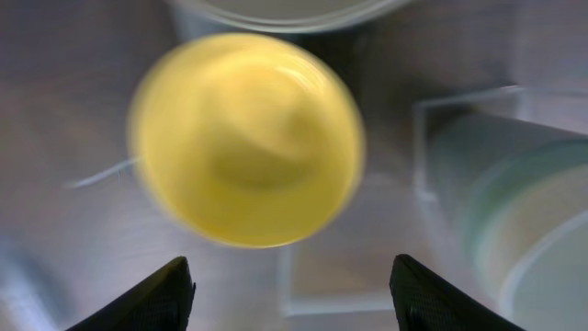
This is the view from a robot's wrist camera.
<question>how far left-right is the yellow bowl located at x=245, y=134 relative to the hand
(a) 3.0 centimetres to the left
(b) 3.0 centimetres to the right</question>
<answer>(a)</answer>
<question>Give me the depth of the yellow bowl located at x=245, y=134.
(a) 12.0 centimetres
(b) 4.8 centimetres
(c) 7.6 centimetres
(d) 19.1 centimetres</question>
<answer>(d)</answer>
